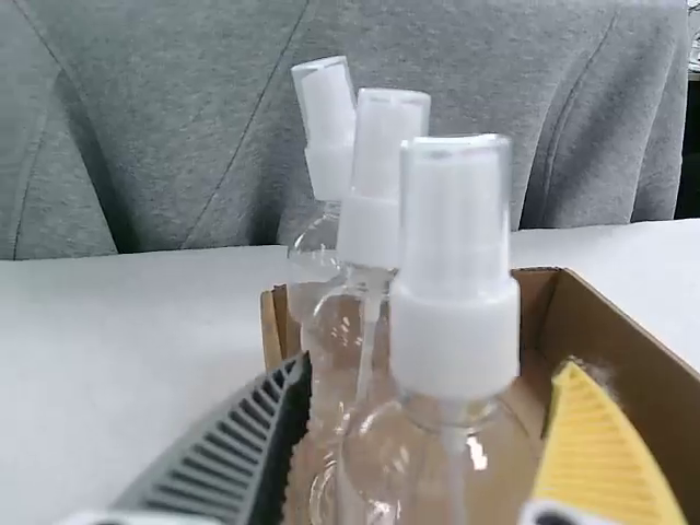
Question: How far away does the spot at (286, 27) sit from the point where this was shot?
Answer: 29.5 cm

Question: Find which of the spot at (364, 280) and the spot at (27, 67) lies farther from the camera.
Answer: The spot at (27, 67)

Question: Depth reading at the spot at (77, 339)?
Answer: 27.7 cm

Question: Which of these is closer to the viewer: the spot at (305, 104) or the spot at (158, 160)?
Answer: The spot at (305, 104)

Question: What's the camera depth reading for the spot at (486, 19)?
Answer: 30.4 cm

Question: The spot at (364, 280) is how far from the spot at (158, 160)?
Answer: 25.3 cm

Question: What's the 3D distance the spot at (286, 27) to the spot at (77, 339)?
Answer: 21.6 cm

